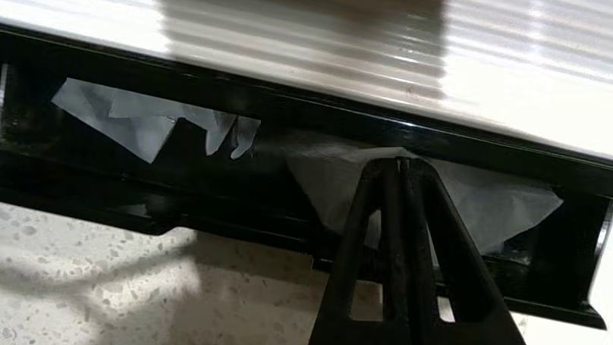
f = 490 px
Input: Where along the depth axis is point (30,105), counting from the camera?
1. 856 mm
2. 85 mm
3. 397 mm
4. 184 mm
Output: 4. 184 mm
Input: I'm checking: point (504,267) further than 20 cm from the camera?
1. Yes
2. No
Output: 2. No
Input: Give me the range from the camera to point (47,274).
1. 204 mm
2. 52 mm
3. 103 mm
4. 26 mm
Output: 1. 204 mm
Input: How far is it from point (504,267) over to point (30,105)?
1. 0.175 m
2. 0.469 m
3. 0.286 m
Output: 1. 0.175 m
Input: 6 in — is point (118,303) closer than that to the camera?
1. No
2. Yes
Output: 1. No
